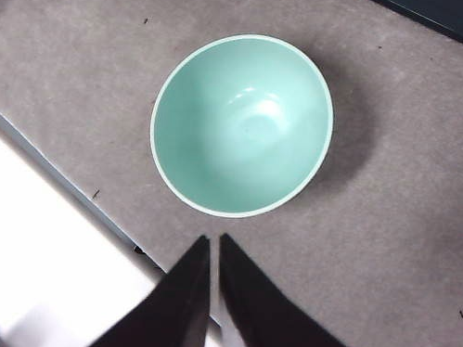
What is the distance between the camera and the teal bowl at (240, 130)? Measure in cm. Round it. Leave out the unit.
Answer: 32
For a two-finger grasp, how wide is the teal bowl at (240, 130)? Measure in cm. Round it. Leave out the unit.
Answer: 12
